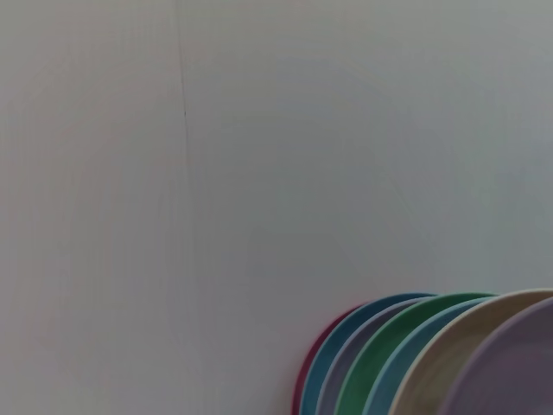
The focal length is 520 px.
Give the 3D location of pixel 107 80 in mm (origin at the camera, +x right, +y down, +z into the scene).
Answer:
(-109, -86, 354)

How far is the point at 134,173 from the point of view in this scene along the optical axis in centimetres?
35.2

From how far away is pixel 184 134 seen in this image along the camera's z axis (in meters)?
0.360

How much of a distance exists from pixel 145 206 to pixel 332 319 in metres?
0.149

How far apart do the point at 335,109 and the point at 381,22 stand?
2.94 inches

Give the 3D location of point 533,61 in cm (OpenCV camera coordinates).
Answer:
(20.1, -11.4, 40.7)

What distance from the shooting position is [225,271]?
1.172 feet

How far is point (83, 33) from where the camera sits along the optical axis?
0.353 m

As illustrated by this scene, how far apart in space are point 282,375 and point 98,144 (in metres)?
0.198

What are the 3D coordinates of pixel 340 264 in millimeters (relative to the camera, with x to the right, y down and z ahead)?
(49, 39, 371)

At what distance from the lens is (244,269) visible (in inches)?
14.16

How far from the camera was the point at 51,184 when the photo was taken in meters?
0.344

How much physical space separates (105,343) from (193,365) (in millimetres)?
58

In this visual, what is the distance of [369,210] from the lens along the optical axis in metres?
0.378

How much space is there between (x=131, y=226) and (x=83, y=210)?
3.2 cm

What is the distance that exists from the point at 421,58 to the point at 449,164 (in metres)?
0.082

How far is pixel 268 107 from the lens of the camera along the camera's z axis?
1.217ft

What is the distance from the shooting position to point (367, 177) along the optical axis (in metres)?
0.380
